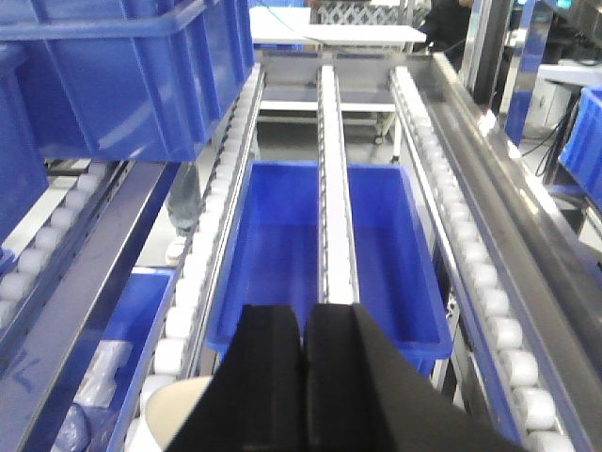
Prompt: Depth to point (262,166), please. Tell me briefly.
Response: The distance between the lens and point (262,166) is 97.5 cm.

Prompt: What distance is point (498,182) from the camera at? Tell me briefly.
Response: Point (498,182) sits 59.9 cm from the camera.

Prompt: From the camera, how far is point (514,45)? Tell me briefly.
Response: Point (514,45) sits 89.9 cm from the camera.

